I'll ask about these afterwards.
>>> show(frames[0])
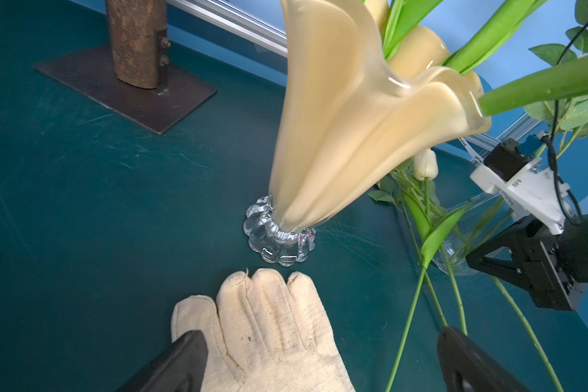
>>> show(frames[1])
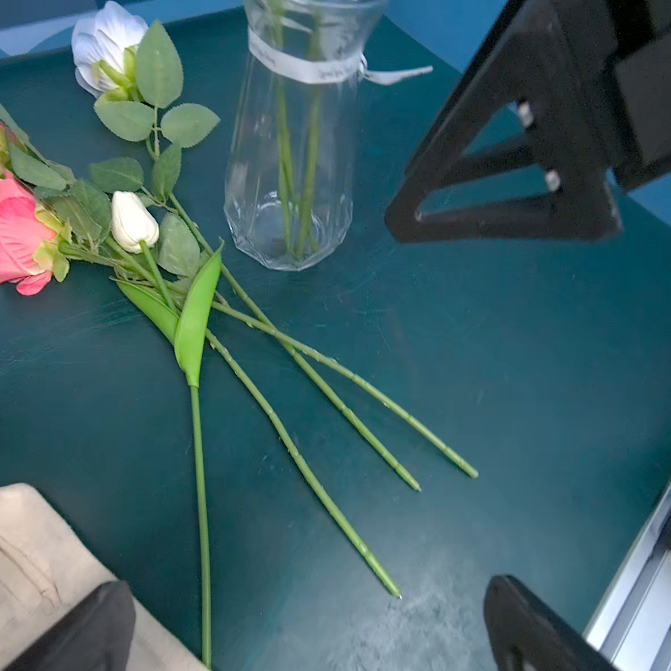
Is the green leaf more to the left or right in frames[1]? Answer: left
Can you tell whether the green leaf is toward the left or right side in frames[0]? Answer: right
